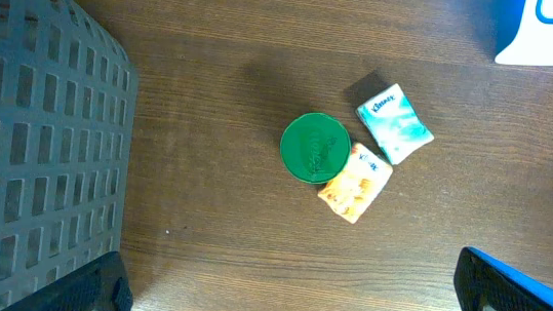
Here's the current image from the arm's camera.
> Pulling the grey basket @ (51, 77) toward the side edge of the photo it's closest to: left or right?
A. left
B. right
A. left
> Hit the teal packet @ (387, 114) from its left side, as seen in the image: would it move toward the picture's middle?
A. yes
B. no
B. no
